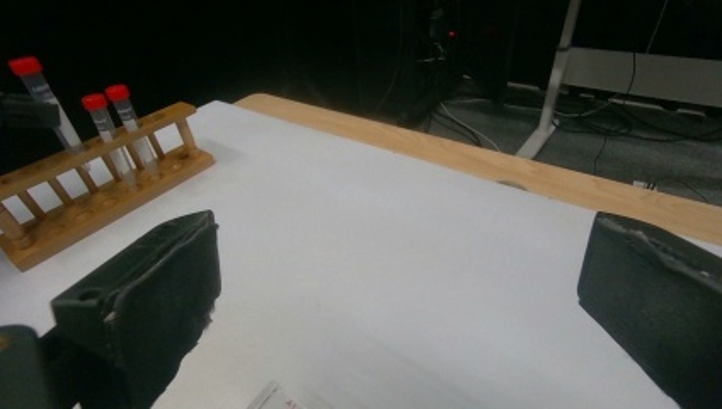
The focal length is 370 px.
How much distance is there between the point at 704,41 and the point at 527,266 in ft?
5.769

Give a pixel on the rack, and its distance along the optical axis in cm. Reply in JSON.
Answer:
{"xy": [103, 196], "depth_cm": 44.9}

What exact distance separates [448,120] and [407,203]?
1592 mm

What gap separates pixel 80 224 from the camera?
1.351 ft

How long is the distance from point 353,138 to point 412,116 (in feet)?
4.229

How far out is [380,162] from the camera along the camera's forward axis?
48.5 centimetres

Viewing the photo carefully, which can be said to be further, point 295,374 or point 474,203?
point 474,203

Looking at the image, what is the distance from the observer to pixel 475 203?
40.7cm

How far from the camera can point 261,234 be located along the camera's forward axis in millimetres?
397

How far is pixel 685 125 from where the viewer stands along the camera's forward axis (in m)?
1.644

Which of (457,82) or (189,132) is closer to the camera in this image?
(189,132)

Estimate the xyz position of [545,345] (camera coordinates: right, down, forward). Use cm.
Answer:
(13.9, 10.6, 27.5)

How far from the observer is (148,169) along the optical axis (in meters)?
0.476

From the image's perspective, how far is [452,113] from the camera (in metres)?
1.950

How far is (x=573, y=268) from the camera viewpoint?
1.073 ft

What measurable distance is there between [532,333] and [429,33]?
1895 mm

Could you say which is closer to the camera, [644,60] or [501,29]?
[644,60]

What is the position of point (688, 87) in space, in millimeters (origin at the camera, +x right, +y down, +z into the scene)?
(1186, -419, 1328)
